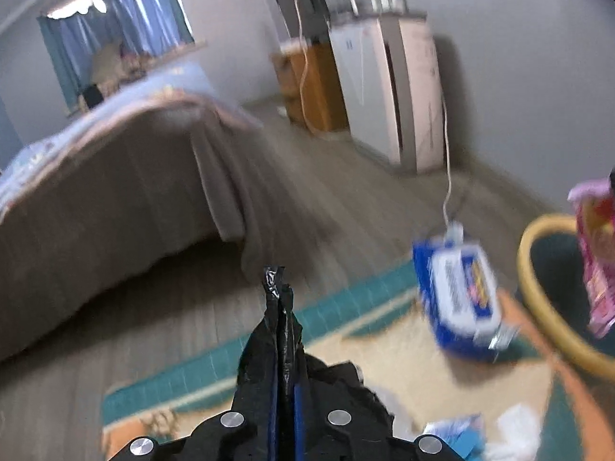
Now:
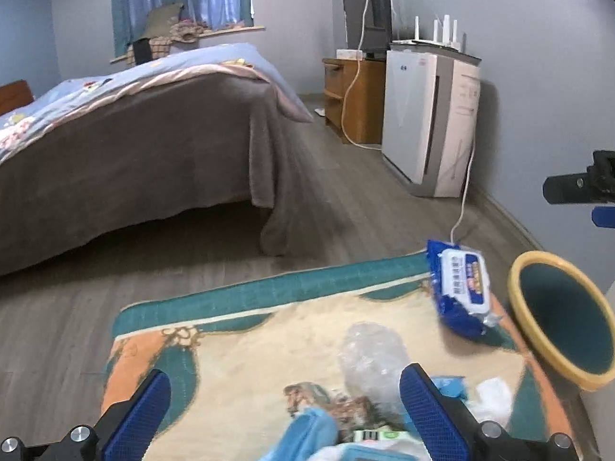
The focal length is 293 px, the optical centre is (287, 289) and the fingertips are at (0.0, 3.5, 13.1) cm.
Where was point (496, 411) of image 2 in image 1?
[521, 448]
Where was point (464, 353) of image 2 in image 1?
[476, 382]
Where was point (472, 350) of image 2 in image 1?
[485, 376]
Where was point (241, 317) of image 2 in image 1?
[213, 393]
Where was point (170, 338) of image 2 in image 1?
[150, 427]
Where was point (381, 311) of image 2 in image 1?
[371, 352]
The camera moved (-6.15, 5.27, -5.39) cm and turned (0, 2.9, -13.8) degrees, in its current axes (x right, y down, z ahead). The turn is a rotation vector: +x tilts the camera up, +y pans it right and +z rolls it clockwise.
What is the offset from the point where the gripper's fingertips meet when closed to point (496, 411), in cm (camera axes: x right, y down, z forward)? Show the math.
In image 1: (521, 448)
Lens distortion: too large to triangulate
Depth by eye ≈ 22.2 cm
Right of the camera ≈ 21.2 cm
Down from the camera ≈ 12.3 cm
From the fingertips = (right, down, depth) - fingertips = (21.2, 12.3, 22.2) - (0.0, 3.5, 13.1) = (21.2, 8.8, 9.1) cm
Between the fingers? no
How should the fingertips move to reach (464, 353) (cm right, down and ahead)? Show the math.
In image 1: (476, 382)
Lens distortion: too large to triangulate
Depth by eye ≈ 28.8 cm
Right of the camera ≈ 20.4 cm
Down from the camera ≈ 7.4 cm
From the fingertips = (right, down, depth) - fingertips = (20.4, 7.4, 28.8) - (0.0, 3.5, 13.1) = (20.4, 3.9, 15.7) cm
Between the fingers? no
